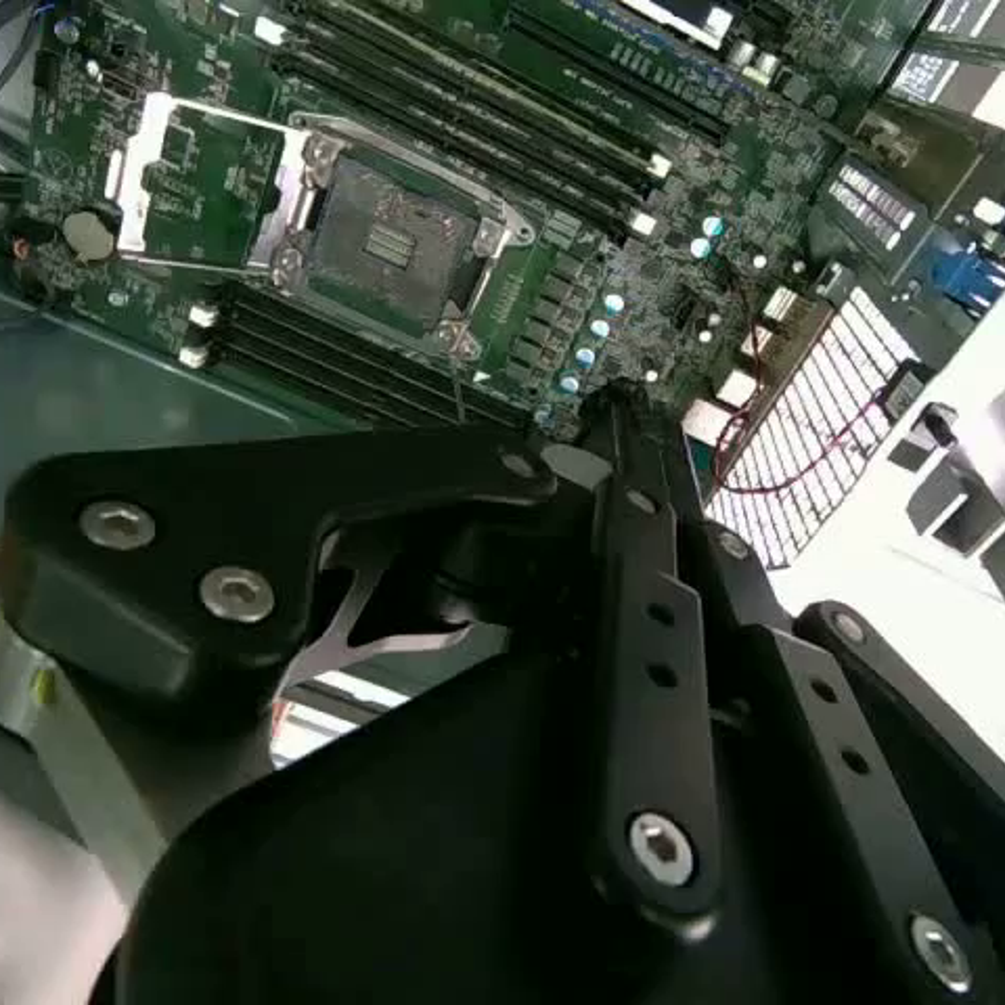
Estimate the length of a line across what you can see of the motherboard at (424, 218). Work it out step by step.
Real size ≈ 32.0 cm
Endpoints: (19, 218), (805, 218)
Apparent size = 805 - 19 = 786 px
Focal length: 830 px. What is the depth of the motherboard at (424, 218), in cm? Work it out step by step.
Depth = focal length × real size / apparent size = 830 × 32.0 / 786 = 33.8 cm
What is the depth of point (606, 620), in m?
0.090
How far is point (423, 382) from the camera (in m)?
0.370
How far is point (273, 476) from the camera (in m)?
0.092
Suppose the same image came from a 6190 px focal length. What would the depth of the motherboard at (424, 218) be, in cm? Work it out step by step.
Depth = focal length × real size / apparent size = 6190 × 32.0 / 786 = 252.0 cm
